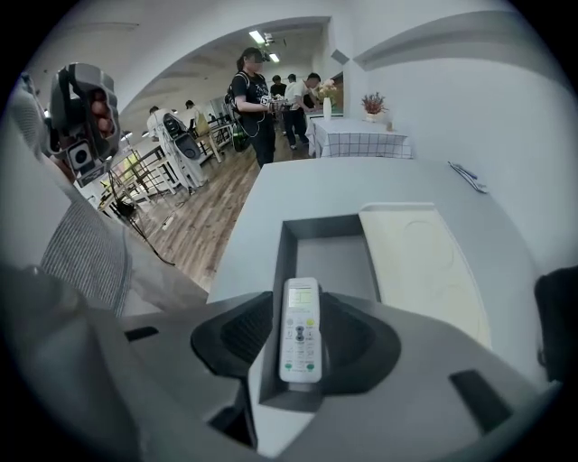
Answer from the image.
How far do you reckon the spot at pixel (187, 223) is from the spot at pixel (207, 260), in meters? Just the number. 0.851
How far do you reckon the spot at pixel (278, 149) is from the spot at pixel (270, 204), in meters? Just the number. 3.283
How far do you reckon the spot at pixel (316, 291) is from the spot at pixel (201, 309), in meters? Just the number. 0.143
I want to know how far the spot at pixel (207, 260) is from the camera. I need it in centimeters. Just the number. 116.3
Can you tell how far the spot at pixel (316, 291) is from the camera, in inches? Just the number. 6.7
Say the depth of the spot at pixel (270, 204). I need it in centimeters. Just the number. 34.0
